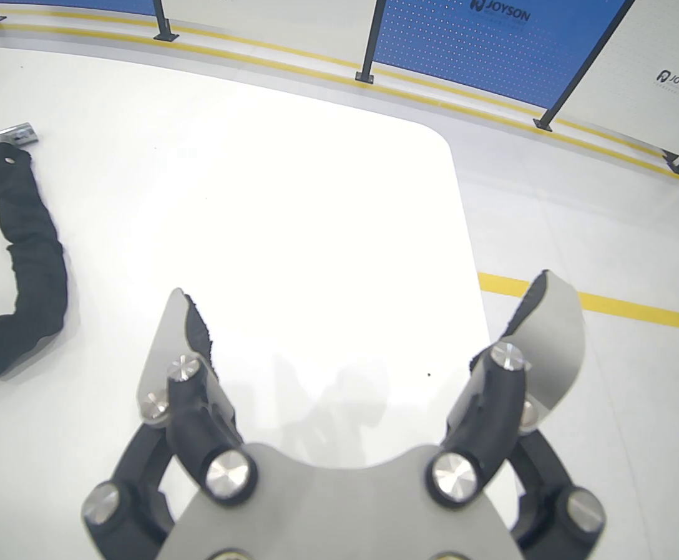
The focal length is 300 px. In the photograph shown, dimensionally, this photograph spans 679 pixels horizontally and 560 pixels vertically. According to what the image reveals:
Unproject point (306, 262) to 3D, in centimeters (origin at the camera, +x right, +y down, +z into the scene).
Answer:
(-2.8, -1.5, 26.5)

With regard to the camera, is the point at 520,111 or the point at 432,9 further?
the point at 520,111

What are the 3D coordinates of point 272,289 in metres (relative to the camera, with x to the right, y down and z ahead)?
(-0.054, 0.008, 0.247)

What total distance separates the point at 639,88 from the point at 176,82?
2.682 meters

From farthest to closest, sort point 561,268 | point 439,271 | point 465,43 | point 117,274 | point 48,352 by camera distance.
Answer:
point 465,43
point 561,268
point 439,271
point 117,274
point 48,352

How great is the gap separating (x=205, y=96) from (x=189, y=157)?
0.118 metres

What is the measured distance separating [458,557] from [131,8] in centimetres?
296.0

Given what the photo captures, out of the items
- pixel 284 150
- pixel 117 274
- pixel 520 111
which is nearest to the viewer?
pixel 117 274

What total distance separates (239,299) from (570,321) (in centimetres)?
21.2

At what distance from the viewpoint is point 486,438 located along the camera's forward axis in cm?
6.7

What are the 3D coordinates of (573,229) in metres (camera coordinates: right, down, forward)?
(1.221, -0.261, 1.484)

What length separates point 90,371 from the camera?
19.6cm

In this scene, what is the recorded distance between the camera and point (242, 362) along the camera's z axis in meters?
0.214

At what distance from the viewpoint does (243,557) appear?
0.159ft

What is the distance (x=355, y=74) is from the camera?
201.0 centimetres

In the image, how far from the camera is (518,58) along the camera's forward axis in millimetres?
1710

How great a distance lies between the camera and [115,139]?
0.308 meters

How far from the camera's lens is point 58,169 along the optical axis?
0.276 metres

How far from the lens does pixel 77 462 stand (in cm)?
17.0

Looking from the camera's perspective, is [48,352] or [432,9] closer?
[48,352]

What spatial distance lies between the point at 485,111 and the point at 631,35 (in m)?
0.856

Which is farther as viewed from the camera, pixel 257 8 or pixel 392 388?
pixel 257 8

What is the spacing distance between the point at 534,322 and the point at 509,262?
1.417 metres
